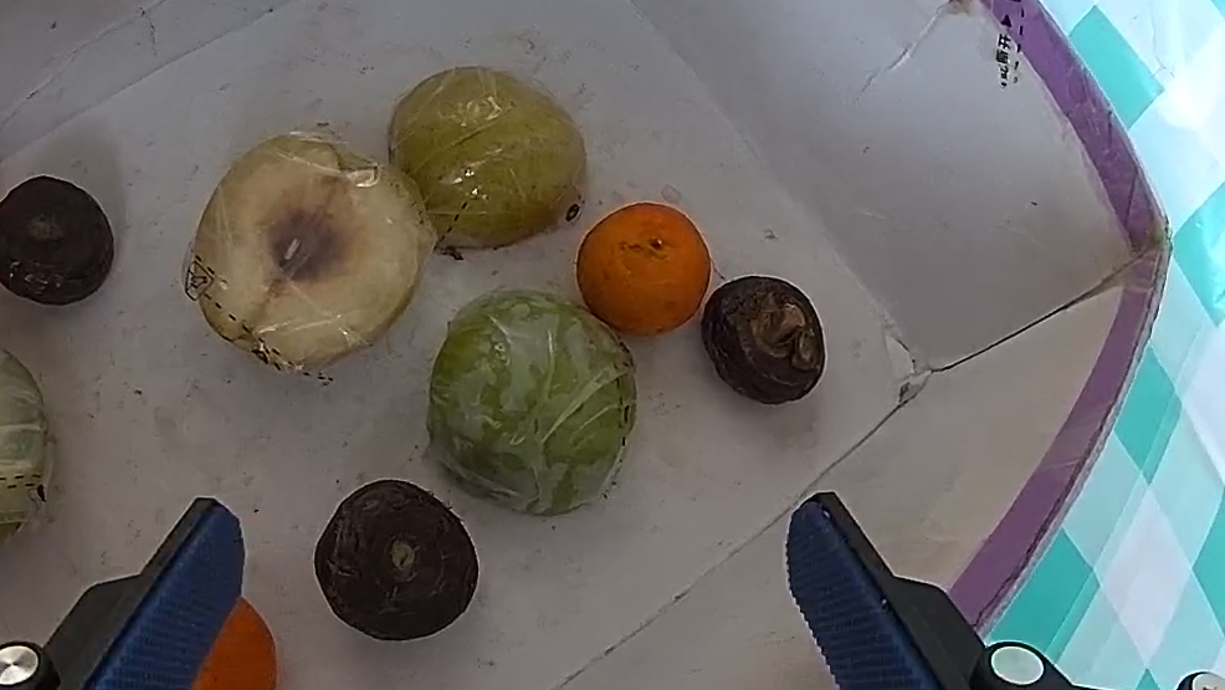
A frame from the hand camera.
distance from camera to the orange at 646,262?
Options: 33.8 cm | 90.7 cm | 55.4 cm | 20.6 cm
20.6 cm
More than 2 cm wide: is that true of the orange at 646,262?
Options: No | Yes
Yes
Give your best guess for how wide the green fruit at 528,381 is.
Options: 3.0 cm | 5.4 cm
5.4 cm
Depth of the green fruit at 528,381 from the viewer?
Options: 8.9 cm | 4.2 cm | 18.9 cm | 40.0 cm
18.9 cm
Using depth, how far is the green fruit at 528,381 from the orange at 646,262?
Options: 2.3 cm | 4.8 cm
4.8 cm
